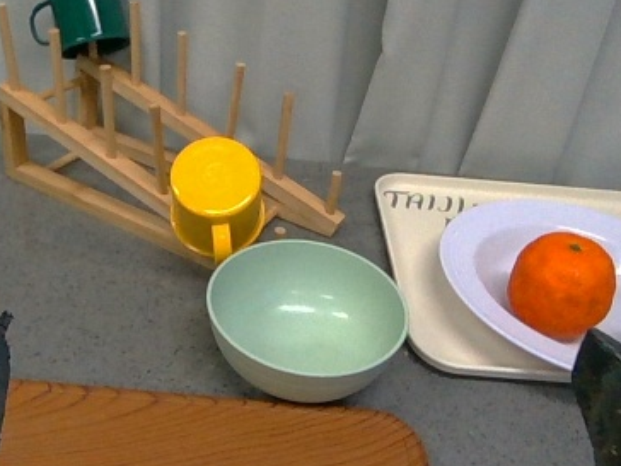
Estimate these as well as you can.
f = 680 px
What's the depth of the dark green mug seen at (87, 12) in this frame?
63.7 centimetres
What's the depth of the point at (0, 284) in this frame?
53.2 centimetres
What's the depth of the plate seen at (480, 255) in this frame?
61.7 centimetres
